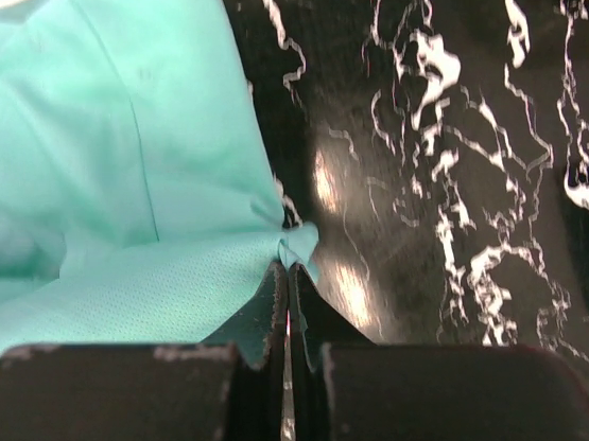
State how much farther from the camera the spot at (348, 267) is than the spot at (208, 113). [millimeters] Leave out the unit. 62
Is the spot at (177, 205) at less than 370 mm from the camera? yes
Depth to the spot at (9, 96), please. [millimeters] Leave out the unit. 243
